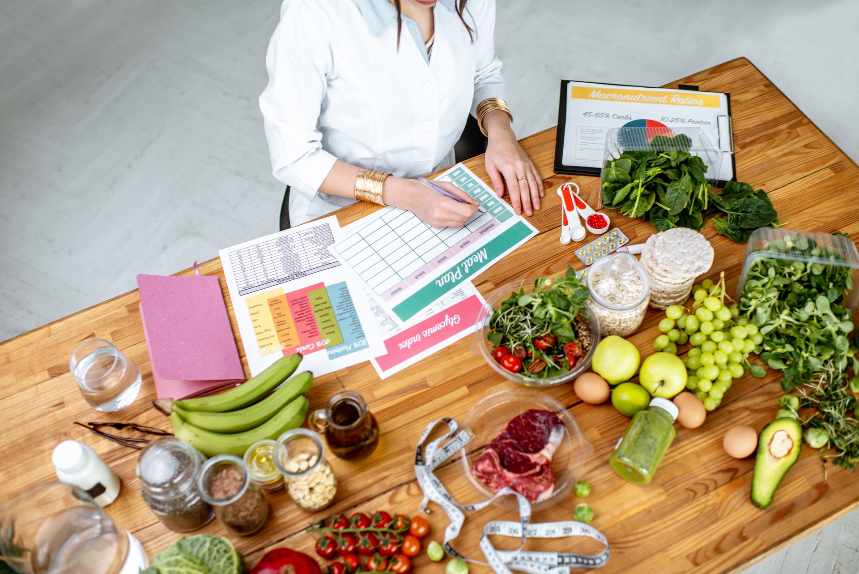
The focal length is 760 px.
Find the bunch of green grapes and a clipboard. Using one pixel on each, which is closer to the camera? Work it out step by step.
Bunch of green grapes: pixel (709, 342), depth ≈ 108.7 cm
Clipboard: pixel (635, 113), depth ≈ 140.1 cm
Comparison: 108.7 < 140.1
Closer to the camera: bunch of green grapes
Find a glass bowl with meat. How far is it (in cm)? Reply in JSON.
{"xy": [522, 448], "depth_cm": 102.7}
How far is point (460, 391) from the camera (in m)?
1.12
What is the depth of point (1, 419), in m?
1.12
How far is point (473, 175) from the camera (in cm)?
136.2
